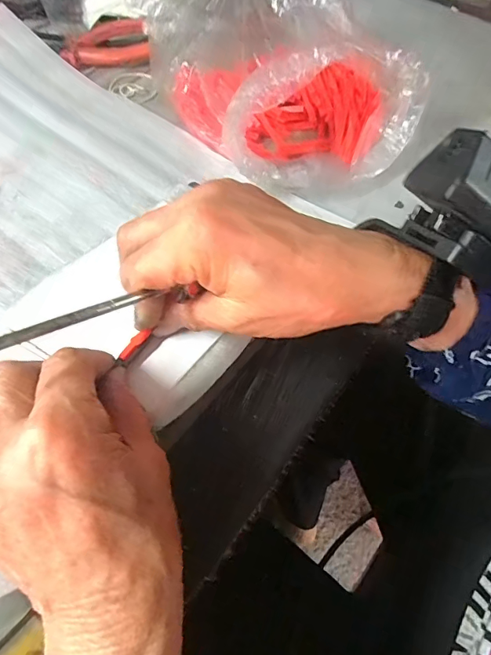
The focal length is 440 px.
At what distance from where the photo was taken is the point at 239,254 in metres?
0.173

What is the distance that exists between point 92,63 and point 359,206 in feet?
0.937

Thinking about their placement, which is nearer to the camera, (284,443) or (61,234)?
(284,443)

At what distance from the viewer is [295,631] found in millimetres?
355

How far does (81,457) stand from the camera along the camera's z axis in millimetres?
145

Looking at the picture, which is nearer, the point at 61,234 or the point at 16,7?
the point at 61,234

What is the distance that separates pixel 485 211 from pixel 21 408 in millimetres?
197

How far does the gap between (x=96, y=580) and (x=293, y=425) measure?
0.412 ft

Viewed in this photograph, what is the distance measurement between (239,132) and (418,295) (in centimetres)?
18.2

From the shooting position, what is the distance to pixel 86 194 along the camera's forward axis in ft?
1.063

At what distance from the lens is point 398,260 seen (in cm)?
19.3

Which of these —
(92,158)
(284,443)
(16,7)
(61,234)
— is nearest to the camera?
(284,443)

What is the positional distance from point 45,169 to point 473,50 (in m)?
0.443

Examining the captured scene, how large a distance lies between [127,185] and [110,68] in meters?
0.162

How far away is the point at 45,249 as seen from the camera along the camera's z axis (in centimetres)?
30.0

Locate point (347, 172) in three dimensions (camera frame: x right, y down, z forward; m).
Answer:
(0.080, -0.120, 0.346)

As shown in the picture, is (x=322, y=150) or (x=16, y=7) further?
(x=16, y=7)

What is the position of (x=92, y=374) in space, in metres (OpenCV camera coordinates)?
(-0.061, 0.019, 0.177)

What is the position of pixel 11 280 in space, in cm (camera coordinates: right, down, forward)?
(-15.1, -3.0, 28.8)

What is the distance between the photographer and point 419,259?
0.644 ft

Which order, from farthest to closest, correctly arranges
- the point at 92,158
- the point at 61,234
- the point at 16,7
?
the point at 16,7, the point at 92,158, the point at 61,234

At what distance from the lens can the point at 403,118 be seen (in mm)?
339

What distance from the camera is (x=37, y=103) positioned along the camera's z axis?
37.8cm
